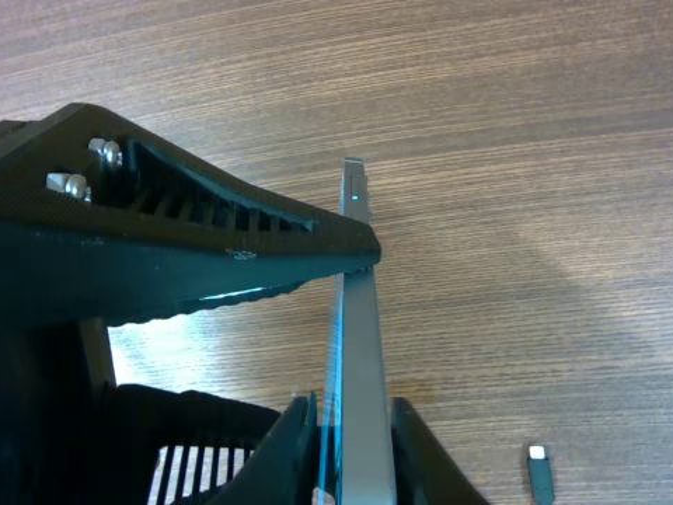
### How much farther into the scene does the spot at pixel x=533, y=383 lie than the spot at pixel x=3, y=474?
around 178 millimetres

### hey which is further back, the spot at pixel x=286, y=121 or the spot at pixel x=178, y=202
the spot at pixel x=286, y=121

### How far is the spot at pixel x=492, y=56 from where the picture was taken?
around 310 millimetres

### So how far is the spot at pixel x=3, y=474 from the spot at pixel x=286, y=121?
around 270 millimetres

